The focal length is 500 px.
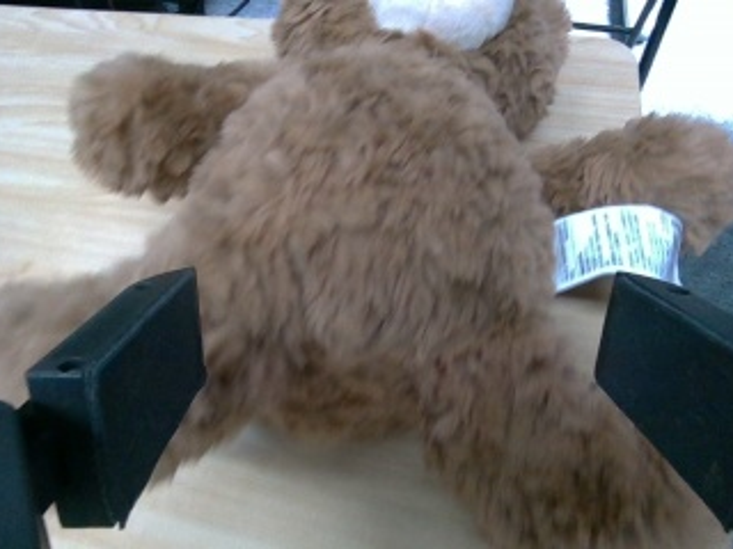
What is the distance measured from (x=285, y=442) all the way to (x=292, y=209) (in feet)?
0.365

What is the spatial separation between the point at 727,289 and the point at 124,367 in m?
1.047

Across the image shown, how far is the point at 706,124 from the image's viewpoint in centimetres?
18.5

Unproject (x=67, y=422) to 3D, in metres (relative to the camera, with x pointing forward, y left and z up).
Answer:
(0.059, 0.037, -0.018)

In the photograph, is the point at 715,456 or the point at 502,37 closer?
the point at 715,456

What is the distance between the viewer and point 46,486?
0.060 metres

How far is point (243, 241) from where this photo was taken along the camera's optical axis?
13.7 cm

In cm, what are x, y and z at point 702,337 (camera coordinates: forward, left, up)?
(7.0, -4.6, -0.9)

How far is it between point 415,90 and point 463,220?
0.143 ft

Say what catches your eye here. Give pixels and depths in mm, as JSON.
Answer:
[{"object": "bear", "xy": [381, 264], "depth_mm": 137}, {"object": "white label", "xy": [617, 243], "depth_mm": 188}]

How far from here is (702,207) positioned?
0.183 m

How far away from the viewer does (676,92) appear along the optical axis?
1170 mm

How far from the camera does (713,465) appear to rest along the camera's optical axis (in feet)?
0.224

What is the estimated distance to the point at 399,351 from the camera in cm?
14.4

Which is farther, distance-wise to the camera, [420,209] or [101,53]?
[101,53]

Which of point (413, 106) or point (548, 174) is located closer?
point (413, 106)

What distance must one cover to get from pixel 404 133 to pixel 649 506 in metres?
0.123

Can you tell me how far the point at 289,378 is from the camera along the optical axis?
146 mm
